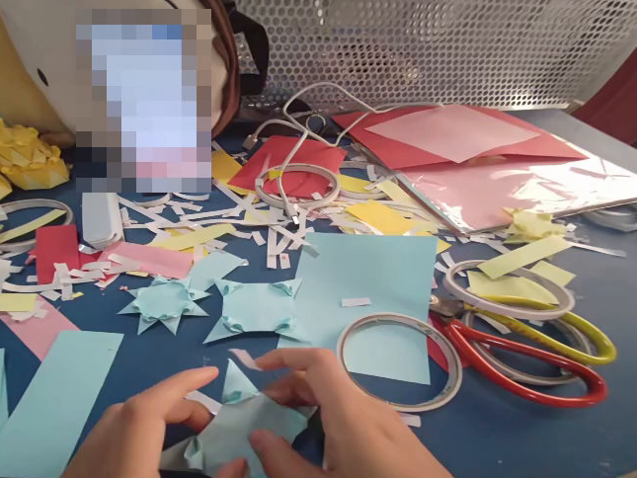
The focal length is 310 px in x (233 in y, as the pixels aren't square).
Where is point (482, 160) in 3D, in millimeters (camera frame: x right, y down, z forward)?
(196, -122, 452)

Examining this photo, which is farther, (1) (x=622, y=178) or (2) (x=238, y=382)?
(1) (x=622, y=178)

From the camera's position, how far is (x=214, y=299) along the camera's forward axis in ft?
0.740

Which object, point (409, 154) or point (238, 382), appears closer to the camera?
point (238, 382)

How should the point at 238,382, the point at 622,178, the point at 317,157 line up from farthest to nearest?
the point at 622,178 → the point at 317,157 → the point at 238,382

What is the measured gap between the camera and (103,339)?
0.594ft

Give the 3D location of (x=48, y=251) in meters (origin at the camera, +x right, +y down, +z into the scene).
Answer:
(-0.224, 0.011, 0.231)

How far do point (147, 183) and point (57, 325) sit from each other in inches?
7.49

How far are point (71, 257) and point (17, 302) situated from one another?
6.0cm

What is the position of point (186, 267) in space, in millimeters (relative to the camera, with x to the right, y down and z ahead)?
(-110, 31, 245)

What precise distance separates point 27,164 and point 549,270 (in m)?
0.503

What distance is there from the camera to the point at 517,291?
0.288 m

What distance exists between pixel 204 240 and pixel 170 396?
0.195 m

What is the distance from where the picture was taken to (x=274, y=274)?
0.259m

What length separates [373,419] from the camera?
11.3 centimetres

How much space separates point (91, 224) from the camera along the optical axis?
9.73 inches

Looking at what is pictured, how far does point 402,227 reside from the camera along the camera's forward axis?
1.097ft

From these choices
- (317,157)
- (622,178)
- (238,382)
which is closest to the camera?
(238,382)

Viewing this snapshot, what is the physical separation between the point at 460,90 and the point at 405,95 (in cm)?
9.2

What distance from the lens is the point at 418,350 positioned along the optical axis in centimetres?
21.9

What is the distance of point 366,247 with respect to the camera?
27.5 centimetres

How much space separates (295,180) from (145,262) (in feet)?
0.671
